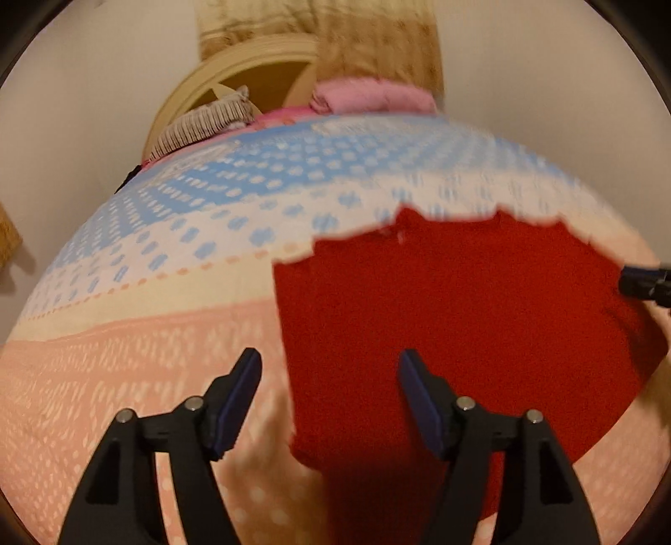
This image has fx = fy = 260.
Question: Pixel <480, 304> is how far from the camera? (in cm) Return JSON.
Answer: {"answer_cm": 18.2}

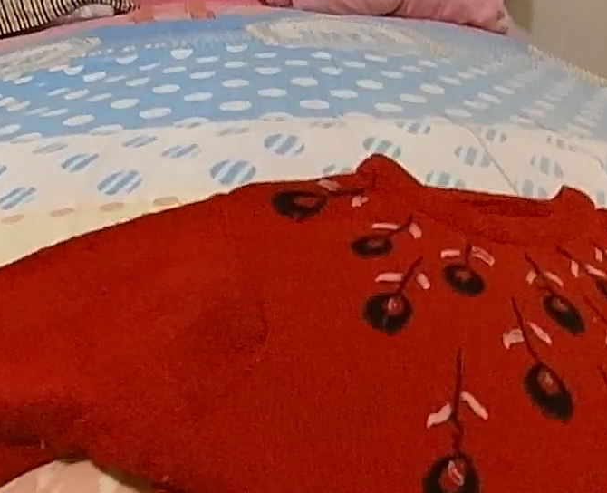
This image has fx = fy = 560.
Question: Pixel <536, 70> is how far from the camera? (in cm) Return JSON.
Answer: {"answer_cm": 83.1}

